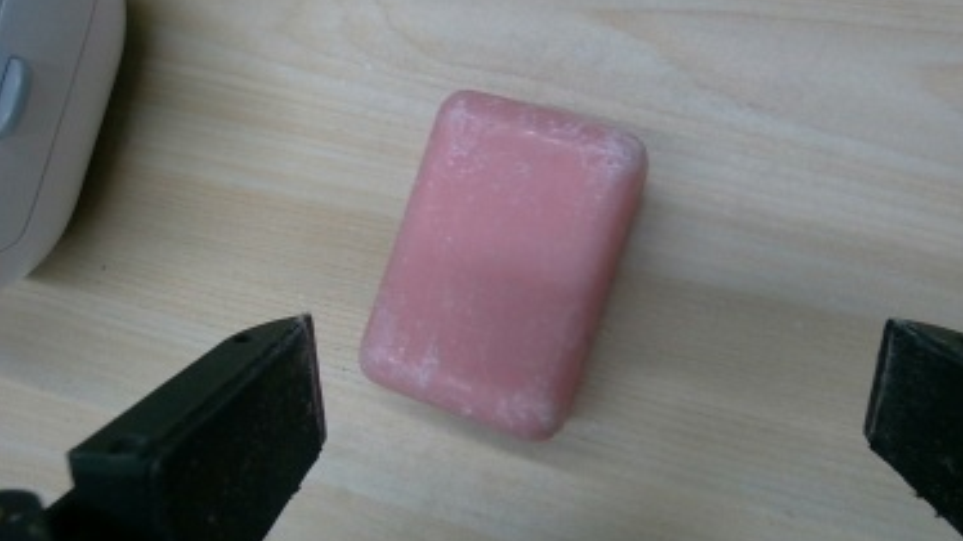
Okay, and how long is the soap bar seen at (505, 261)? Estimated 74mm.
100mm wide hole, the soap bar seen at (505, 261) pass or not yes
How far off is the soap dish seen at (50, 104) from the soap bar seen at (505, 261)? Estimated: 124mm.
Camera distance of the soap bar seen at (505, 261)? I'd say 129mm.
